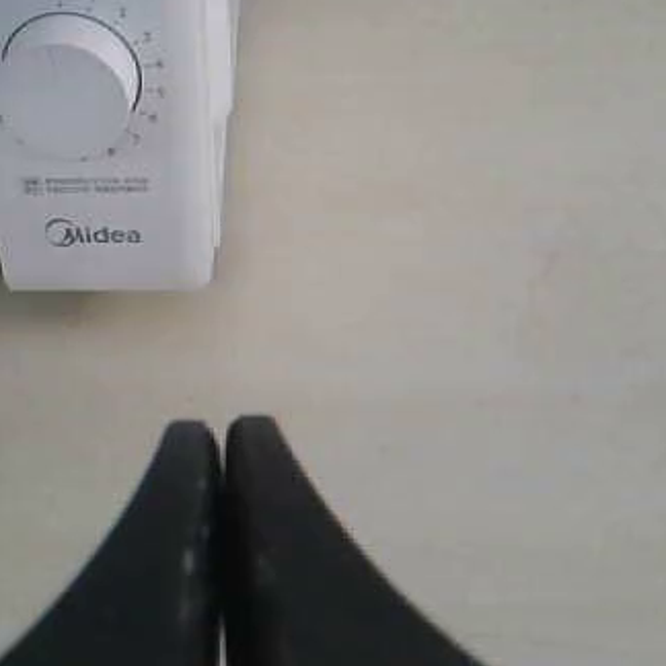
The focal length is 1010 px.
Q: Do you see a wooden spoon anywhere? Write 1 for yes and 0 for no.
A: 0
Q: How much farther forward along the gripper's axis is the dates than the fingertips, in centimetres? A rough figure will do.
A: This photo doesn't show any dates.
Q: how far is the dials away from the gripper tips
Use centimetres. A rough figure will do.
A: approximately 23 centimeters
